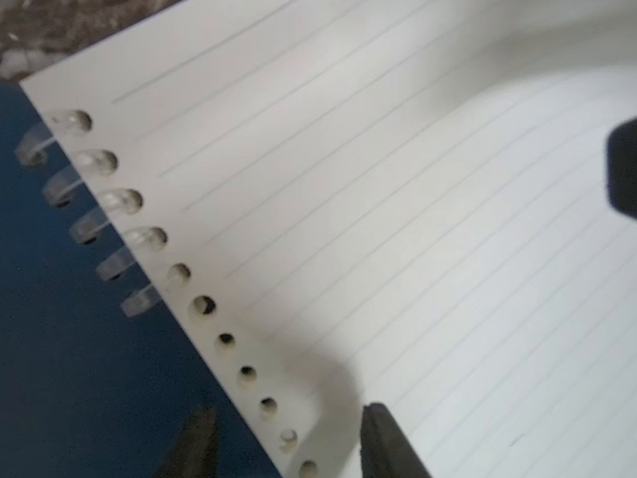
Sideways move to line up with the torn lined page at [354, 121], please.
Right: 1.7 centimetres.
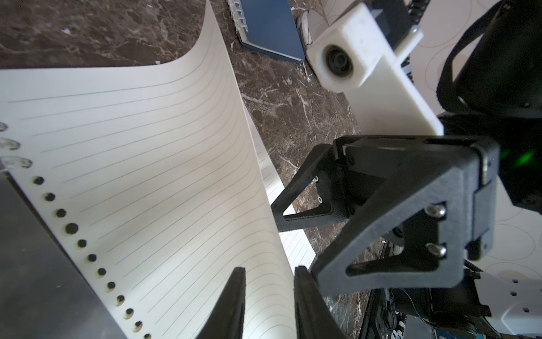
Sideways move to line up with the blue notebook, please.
Left: 0.4 centimetres.
